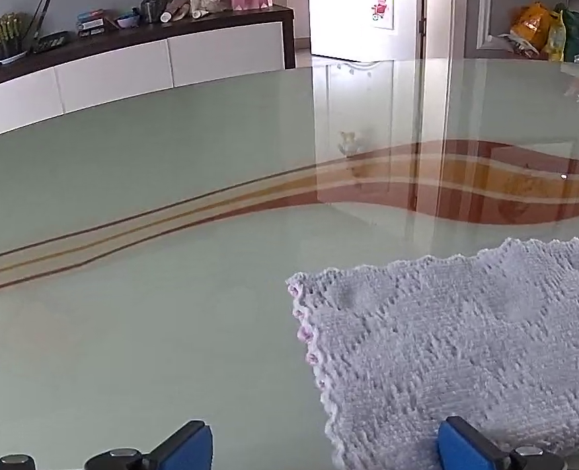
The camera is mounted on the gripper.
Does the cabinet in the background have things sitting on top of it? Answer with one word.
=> Yes
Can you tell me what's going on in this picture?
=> A gripper with black and blue fingers is positioned over a glossy pale green tabletop with a textured grey cloth on it. Brown and orange wavy bands run across the tabletop. Behind it are a low cabinet with a dark top and white front, a white door, and some colourful bags.
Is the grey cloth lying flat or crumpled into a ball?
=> It is lying flat on the shiny surface.
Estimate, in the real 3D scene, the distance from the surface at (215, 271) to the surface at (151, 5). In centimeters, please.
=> 171.4
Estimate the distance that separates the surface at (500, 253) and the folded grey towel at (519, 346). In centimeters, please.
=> 5.8
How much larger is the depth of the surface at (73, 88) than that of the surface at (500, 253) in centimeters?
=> 126.1
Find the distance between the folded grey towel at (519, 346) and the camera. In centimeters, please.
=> 16.9
